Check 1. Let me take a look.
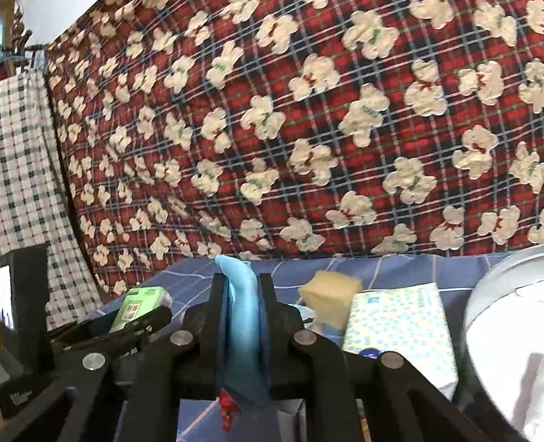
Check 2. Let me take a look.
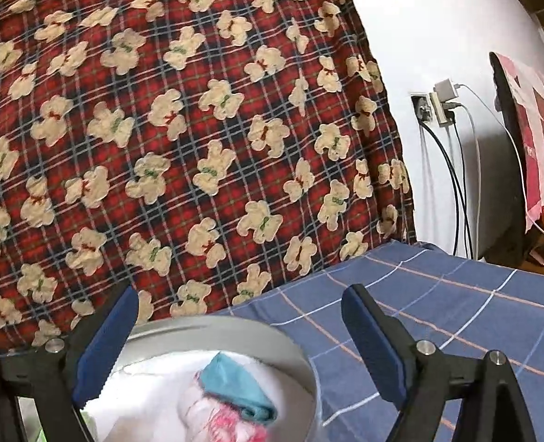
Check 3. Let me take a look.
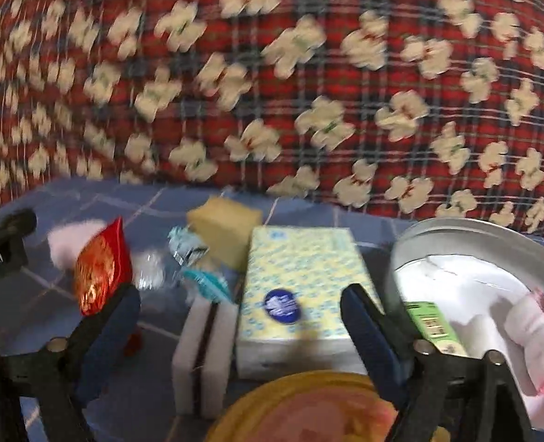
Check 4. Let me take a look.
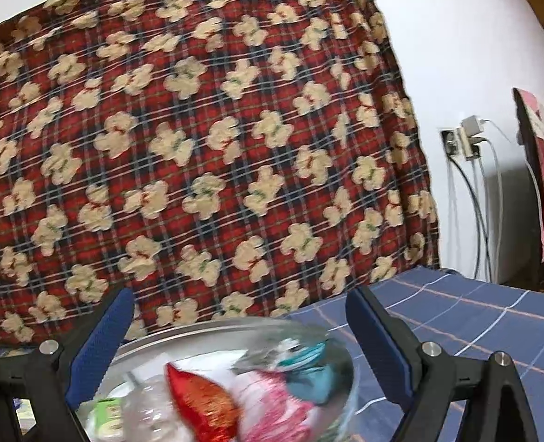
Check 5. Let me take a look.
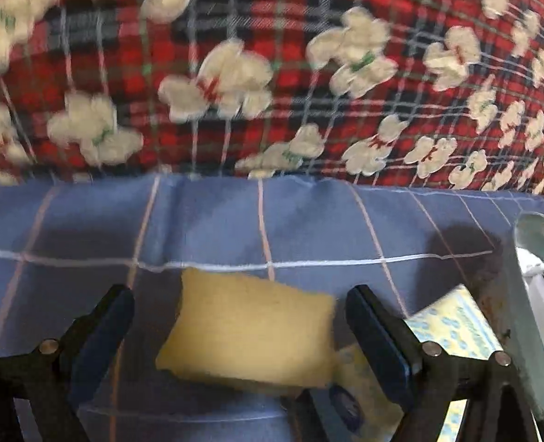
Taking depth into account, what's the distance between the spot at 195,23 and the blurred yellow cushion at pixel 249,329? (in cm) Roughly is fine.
The real-world distance between the spot at 195,23 and the blurred yellow cushion at pixel 249,329 is approximately 17 cm.
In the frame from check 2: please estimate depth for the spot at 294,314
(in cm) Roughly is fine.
The z-distance from the camera to the spot at 294,314 is 40 cm.
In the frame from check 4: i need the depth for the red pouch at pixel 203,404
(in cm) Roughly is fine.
The camera sees the red pouch at pixel 203,404 at a depth of 19 cm.
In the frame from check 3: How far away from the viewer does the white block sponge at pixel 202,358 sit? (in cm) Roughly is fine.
The camera sees the white block sponge at pixel 202,358 at a depth of 13 cm.
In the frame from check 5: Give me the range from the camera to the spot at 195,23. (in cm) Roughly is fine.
The distance between the lens and the spot at 195,23 is 14 cm.
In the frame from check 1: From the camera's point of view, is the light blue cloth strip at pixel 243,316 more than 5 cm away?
Yes
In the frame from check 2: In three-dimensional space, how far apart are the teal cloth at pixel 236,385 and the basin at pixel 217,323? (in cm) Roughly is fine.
The distance separating the teal cloth at pixel 236,385 and the basin at pixel 217,323 is roughly 11 cm.
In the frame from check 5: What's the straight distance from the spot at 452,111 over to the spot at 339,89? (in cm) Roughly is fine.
The spot at 452,111 and the spot at 339,89 sit about 15 cm from each other.
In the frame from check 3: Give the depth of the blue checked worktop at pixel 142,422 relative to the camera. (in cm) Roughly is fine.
The estimated depth of the blue checked worktop at pixel 142,422 from the camera is 13 cm.
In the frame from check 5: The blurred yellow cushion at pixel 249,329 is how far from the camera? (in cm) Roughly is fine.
The camera's distance to the blurred yellow cushion at pixel 249,329 comes out to 10 cm.
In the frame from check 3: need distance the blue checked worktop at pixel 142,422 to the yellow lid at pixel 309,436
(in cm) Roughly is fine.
Measured point to point, the blue checked worktop at pixel 142,422 and the yellow lid at pixel 309,436 are 11 cm apart.
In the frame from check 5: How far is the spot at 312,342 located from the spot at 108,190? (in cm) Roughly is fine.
In the real scene, the spot at 312,342 and the spot at 108,190 are separated by 19 cm, point to point.
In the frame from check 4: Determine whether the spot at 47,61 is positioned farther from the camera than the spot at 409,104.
No
